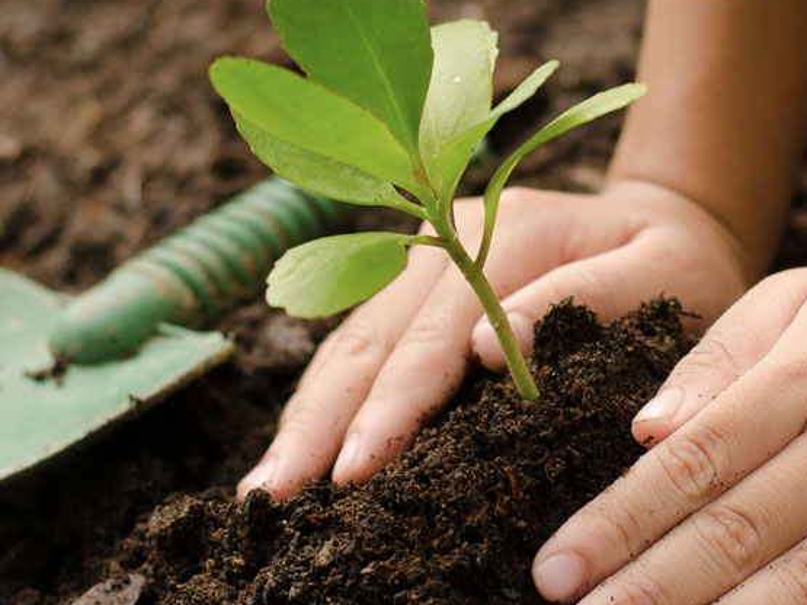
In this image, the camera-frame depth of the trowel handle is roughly 47 cm.
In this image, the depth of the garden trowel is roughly 48 cm.
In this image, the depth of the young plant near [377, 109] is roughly 32 cm.
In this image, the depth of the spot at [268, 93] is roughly 29 cm.
